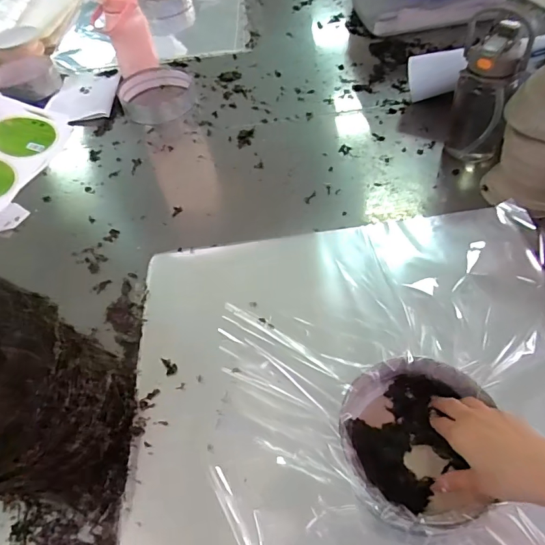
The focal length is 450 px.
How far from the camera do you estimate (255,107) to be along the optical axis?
3.409 ft

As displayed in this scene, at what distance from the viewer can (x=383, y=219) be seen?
77.1 cm

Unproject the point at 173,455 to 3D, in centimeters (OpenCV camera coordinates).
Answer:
(-12.0, 22.1, 53.9)

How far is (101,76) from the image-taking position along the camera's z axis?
1.159 meters

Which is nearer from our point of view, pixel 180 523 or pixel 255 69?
pixel 180 523

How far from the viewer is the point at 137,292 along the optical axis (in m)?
0.711

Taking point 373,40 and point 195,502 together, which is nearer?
point 195,502

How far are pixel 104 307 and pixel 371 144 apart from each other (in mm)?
605

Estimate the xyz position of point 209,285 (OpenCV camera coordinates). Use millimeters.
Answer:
(-95, 20, 679)

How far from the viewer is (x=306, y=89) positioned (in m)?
1.066

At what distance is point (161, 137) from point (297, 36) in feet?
1.795

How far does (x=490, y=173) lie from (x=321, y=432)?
578mm

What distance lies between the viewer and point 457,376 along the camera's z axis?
51.7 cm

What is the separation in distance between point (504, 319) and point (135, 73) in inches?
39.51

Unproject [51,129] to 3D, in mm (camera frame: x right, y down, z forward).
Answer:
(-502, -326, 1012)

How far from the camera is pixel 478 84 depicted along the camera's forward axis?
29.47 inches

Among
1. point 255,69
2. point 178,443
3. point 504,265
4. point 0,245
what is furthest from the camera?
point 255,69

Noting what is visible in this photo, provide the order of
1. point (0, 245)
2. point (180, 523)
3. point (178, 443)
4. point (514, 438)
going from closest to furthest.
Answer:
1. point (514, 438)
2. point (180, 523)
3. point (178, 443)
4. point (0, 245)

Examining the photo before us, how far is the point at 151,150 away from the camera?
0.963 meters

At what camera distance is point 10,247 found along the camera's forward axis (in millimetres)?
801

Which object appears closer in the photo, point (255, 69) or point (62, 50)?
point (255, 69)

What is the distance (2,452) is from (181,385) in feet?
0.699

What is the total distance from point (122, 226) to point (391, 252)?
48.2cm
